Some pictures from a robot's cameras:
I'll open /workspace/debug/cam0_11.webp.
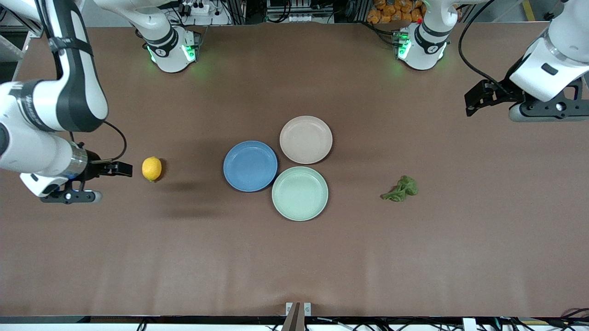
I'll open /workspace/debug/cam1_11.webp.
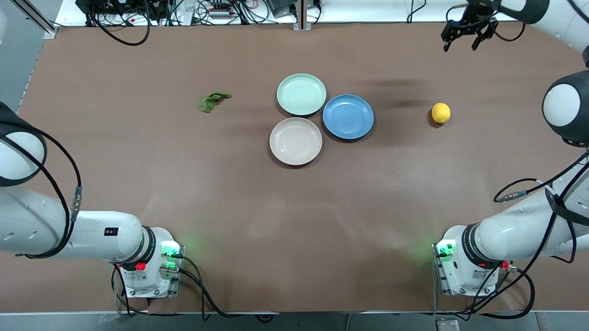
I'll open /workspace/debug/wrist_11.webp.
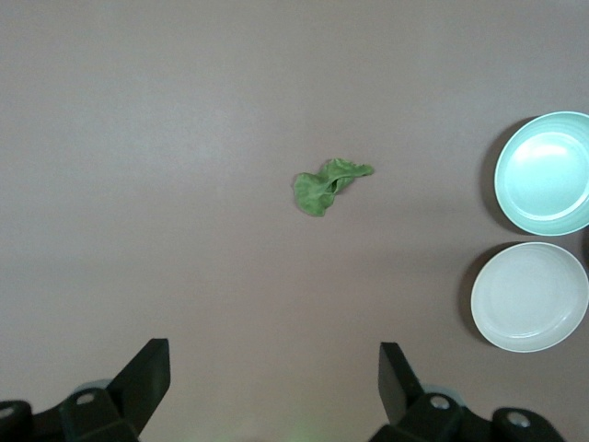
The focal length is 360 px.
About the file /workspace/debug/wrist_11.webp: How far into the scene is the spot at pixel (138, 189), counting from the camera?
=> 61.6 centimetres
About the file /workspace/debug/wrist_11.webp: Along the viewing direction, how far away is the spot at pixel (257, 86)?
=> 58.1 centimetres
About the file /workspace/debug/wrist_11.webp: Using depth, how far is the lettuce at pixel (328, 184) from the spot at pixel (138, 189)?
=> 32.7 centimetres
